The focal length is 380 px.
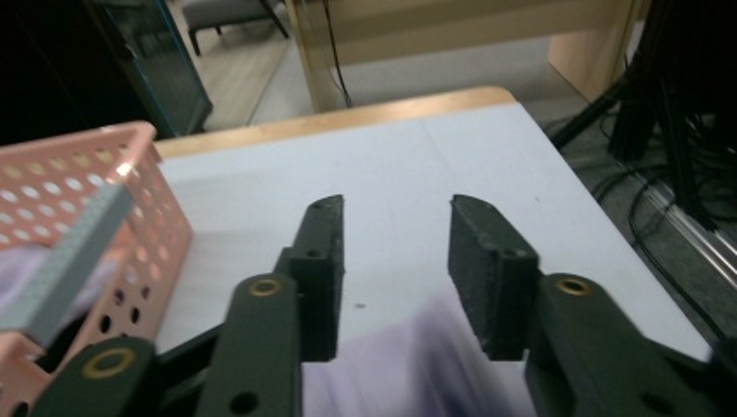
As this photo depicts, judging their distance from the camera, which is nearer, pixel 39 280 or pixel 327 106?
pixel 39 280

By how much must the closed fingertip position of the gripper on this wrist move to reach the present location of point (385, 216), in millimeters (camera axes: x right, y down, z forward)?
(3, -1, 139)

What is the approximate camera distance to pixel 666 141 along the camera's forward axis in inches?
41.88

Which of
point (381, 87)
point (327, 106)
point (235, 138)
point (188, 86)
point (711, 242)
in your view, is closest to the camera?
point (235, 138)

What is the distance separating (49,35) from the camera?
3.561ft

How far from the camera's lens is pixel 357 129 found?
345 mm

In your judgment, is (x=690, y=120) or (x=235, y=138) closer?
(x=235, y=138)

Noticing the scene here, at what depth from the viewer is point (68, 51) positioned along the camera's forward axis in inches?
44.63

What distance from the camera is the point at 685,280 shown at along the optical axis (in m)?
0.909

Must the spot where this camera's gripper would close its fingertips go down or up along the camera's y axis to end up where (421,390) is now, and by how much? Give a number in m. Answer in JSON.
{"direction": "down", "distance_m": 0.070}

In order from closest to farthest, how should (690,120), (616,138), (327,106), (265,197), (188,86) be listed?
(265,197), (690,120), (616,138), (327,106), (188,86)

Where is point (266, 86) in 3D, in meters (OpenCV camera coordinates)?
(-0.601, -0.727, 2.247)

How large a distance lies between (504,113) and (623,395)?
311mm

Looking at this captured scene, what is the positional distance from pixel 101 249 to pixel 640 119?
140.7 centimetres

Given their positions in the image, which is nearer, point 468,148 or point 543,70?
point 468,148

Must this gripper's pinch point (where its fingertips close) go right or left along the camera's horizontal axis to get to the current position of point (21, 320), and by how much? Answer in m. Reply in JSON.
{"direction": "left", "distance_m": 0.120}

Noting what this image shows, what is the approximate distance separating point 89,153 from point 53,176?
0.032 meters

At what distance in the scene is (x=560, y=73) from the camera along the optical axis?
178.5 cm

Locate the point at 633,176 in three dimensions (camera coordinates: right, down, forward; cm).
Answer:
(84.6, -10.1, 119.4)

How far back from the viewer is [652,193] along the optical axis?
1.121 meters

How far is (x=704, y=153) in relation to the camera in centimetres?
109.9

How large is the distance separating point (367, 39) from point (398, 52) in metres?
0.125

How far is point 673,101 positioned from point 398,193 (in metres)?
1.170

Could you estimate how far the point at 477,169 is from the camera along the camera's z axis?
0.274 metres

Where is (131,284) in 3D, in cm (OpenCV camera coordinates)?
(-12.2, 3.9, 19.4)

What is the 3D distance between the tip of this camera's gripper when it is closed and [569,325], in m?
0.060

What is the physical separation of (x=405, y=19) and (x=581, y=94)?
2.827 feet
